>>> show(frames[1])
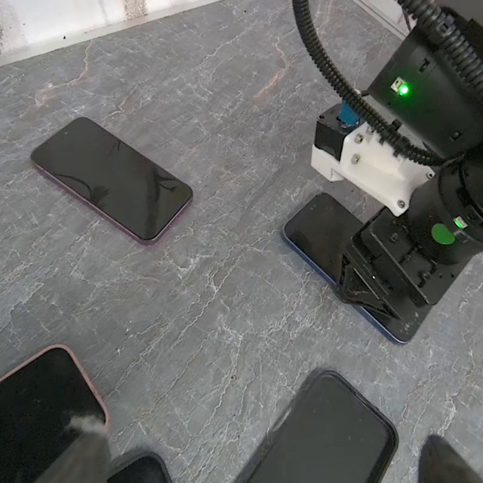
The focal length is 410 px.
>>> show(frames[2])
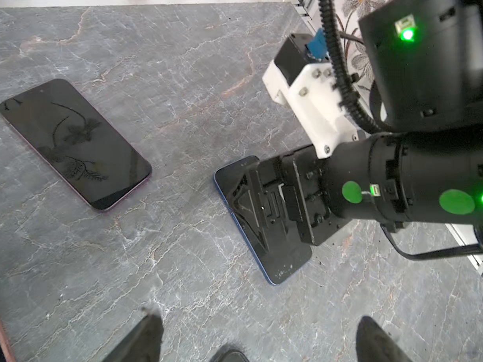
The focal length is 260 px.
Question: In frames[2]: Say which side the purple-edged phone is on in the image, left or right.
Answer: left

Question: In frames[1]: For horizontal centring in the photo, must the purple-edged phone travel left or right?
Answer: right

